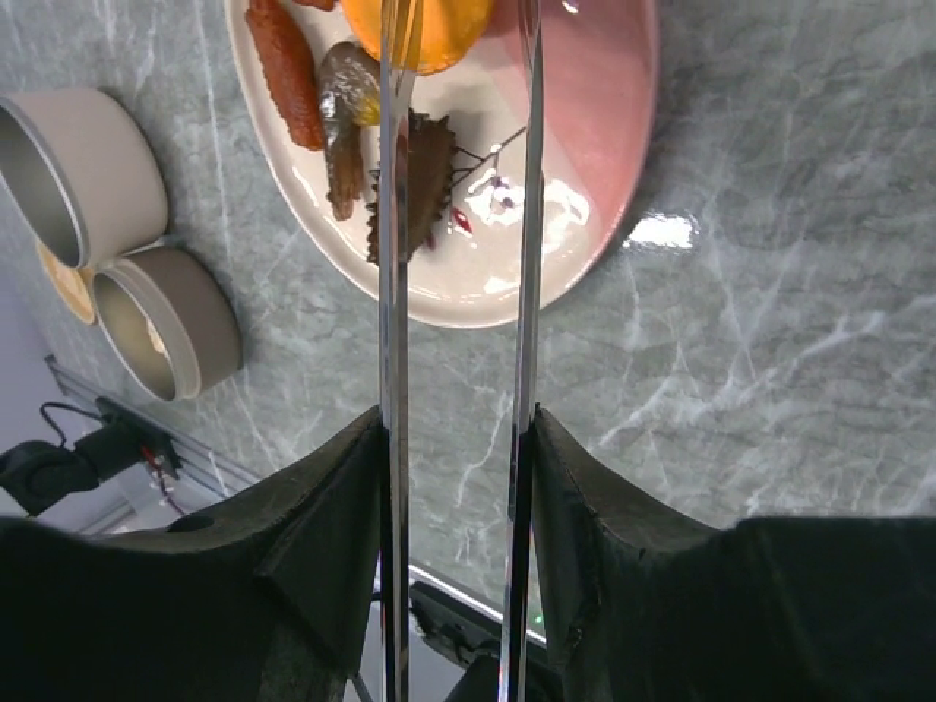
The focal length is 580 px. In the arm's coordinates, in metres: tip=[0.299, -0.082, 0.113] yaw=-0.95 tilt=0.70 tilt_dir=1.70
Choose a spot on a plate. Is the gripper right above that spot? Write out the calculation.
Plate: pixel (600, 43)
Spot straight below the gripper: (627, 281)
Offset right in the picture ≈ -0.015 m
Offset up in the picture ≈ 0.081 m
Picture right, in the arm's axes = (cos(yaw), sin(yaw)) = (cos(-0.95), sin(-0.95)) = (0.582, -0.813)
Picture up, in the arm's axes = (-sin(yaw), cos(yaw)) = (0.813, 0.582)
Move = offset right · picture right + offset up · picture up = -0.015 · (0.582, -0.813) + 0.081 · (0.813, 0.582) = (0.057, 0.059) m
Target = tip + move = (0.299, -0.082) + (0.057, 0.059) = (0.356, -0.023) m
Length of the move = √(0.057² + 0.059²) = 0.082 m
Lined up (within 0.02 m)? 0.082 ≥ 0.02, so no
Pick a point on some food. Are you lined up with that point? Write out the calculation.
Food: pixel (287, 62)
Spot straight below the gripper: (627, 281)
Offset right in the picture ≈ -0.153 m
Offset up in the picture ≈ 0.069 m
Picture right, in the arm's axes = (cos(yaw), sin(yaw)) = (cos(-0.95), sin(-0.95)) = (0.582, -0.813)
Picture up, in the arm's axes = (-sin(yaw), cos(yaw)) = (0.813, 0.582)
Move = offset right · picture right + offset up · picture up = -0.153 · (0.582, -0.813) + 0.069 · (0.813, 0.582) = (-0.033, 0.165) m
Target = tip + move = (0.299, -0.082) + (-0.033, 0.165) = (0.266, 0.083) m
Length of the move = √((-0.033)² + 0.165²) = 0.168 m
Lined up (within 0.02 m)? 0.168 ≥ 0.02, so no
